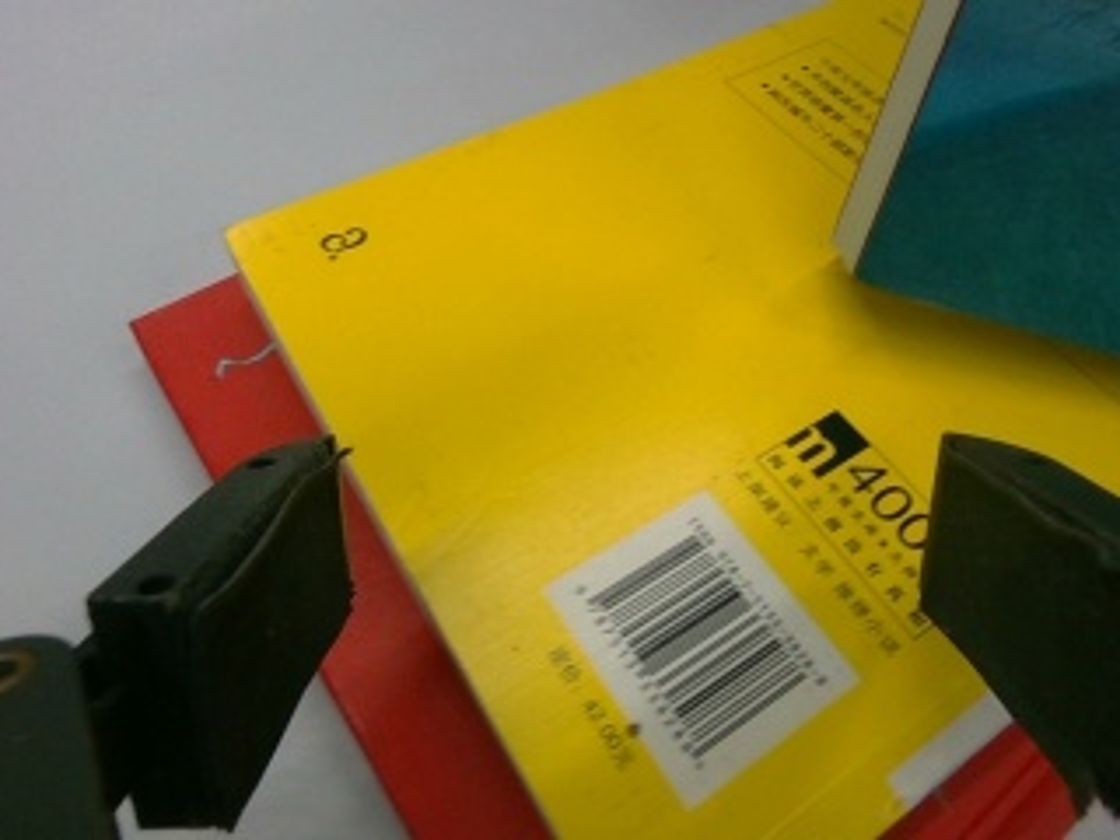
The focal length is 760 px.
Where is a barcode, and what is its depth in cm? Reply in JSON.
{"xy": [719, 663], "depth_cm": 10.5}
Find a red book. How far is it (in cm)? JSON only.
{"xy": [390, 673], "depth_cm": 12.0}
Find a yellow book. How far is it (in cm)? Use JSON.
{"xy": [642, 411], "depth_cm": 12.7}
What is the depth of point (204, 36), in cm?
24.2
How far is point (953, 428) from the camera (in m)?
0.127
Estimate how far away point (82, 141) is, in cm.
21.0
